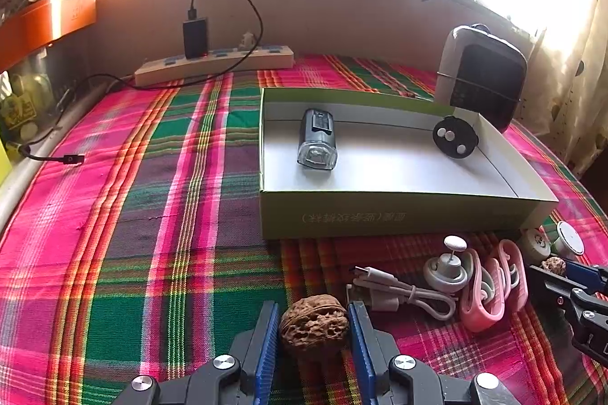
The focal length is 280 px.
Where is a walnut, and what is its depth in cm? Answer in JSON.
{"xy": [314, 326], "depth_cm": 10.3}
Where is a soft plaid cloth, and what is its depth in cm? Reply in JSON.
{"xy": [132, 261], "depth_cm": 13.5}
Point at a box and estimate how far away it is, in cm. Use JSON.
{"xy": [391, 182], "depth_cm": 19.8}
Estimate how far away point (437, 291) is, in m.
0.133
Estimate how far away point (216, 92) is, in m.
0.292
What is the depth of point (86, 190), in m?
0.168
